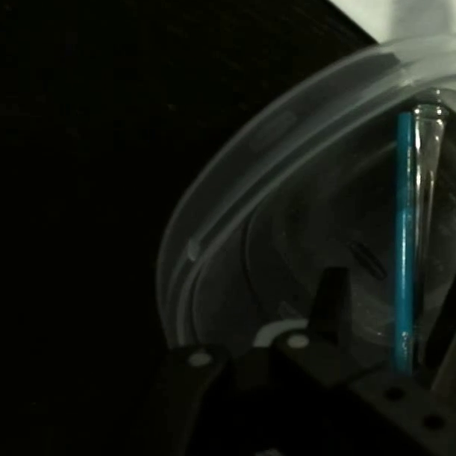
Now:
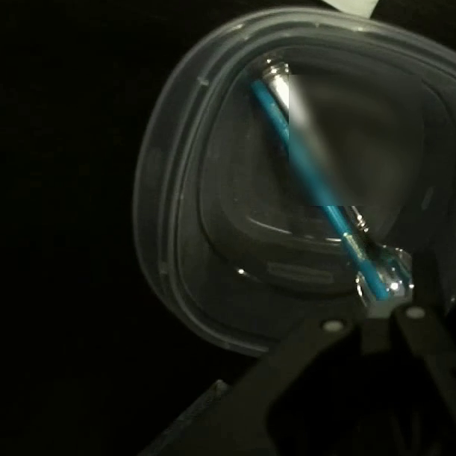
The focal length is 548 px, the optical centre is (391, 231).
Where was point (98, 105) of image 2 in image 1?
[140, 146]
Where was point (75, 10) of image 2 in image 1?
[140, 38]
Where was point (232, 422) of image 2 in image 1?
on the gripper
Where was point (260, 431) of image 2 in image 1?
on the gripper
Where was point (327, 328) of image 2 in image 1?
on the gripper
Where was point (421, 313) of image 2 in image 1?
on the gripper
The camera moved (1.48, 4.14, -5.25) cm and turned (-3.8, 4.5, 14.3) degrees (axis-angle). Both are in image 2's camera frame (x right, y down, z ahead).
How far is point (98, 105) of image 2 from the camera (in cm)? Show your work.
In image 1: (140, 146)
Lens distortion: small
With the camera's turn undone = (140, 146) rotated by (3.8, -4.5, -14.3) degrees = (65, 178)
Shift in y = 178 − 105 = 73 px
Pixels from centre = 178 − 231 = -53 px
Depth = (focal length × move down − pixels from centre × move ahead) / shift = (548 × 4.14 − (-53) × (-5.25)) / 73 = (2268.72 − 278.25) / 73 = 1990.47 / 73 = 27.3 cm
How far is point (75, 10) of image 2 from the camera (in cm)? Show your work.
In image 1: (140, 38)
Lens distortion: small
With the camera's turn undone = (140, 38) rotated by (3.8, -4.5, -14.3) degrees = (32, 66)
Shift in y = 66 − 10 = 56 px
Pixels from centre = 66 − 231 = -165 px
Depth = (focal length × move down − pixels from centre × move ahead) / shift = (548 × 4.14 − (-165) × (-5.25)) / 56 = (2268.72 − 866.25) / 56 = 1402.47 / 56 = 25.0 cm
